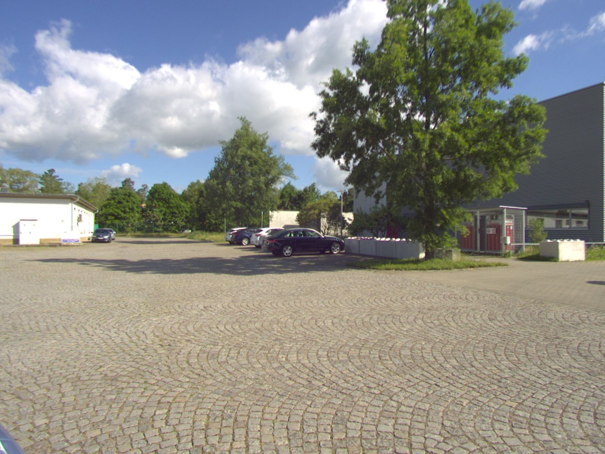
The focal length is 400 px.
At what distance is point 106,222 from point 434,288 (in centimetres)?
8121

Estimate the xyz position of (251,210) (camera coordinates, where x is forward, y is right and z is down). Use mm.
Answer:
(42320, -5437, -1742)

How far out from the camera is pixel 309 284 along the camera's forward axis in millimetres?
9993

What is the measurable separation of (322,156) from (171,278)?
7430mm

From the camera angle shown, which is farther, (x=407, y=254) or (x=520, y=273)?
(x=407, y=254)

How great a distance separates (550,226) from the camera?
907 inches

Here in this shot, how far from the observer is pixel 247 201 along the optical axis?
139 feet

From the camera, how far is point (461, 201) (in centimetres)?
1424

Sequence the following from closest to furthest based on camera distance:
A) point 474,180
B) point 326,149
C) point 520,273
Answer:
point 520,273 < point 474,180 < point 326,149

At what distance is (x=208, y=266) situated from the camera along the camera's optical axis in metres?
16.0

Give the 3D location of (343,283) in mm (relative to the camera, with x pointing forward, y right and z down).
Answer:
(10186, 1051, 1408)

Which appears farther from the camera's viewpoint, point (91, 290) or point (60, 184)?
point (60, 184)

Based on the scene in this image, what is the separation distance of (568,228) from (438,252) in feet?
34.9

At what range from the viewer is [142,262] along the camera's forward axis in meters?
19.4

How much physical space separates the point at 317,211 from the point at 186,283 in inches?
1003

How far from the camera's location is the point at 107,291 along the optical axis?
28.9 ft

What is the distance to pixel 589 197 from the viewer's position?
2114cm

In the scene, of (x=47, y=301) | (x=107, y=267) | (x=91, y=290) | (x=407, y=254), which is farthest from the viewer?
(x=407, y=254)

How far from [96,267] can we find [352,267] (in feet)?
35.0

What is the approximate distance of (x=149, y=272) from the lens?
13.8m

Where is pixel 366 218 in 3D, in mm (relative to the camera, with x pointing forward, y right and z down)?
(30902, 5024, -631)

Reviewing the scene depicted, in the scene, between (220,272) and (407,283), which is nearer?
(407,283)

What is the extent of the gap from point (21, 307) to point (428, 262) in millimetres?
11981
